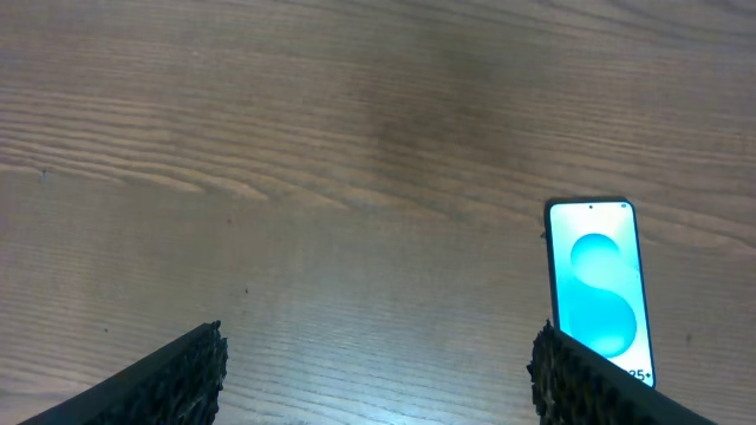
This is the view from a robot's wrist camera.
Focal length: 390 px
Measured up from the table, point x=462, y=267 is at 0 millimetres.
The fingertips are 237 millimetres off the table.
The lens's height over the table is 336 millimetres.
